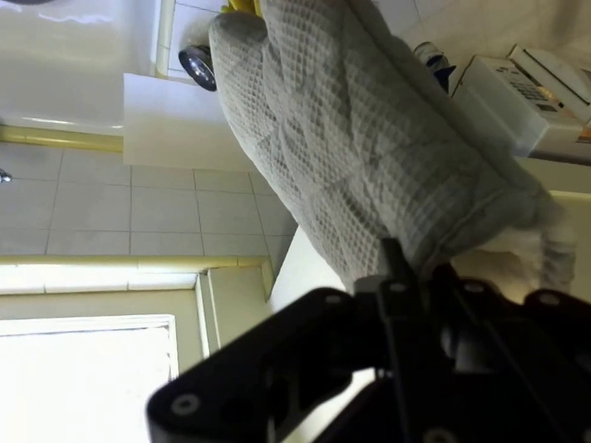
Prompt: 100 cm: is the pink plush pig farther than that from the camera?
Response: No pink plush pig in view, so I can't say.

Prompt: Would the microwave be farther from the viewpoint than the spot at pixel column 69, row 419?
Response: Yes

Prompt: At which pixel can you see the mitt, and how far away, in cm?
Response: column 346, row 142, 17.2 cm

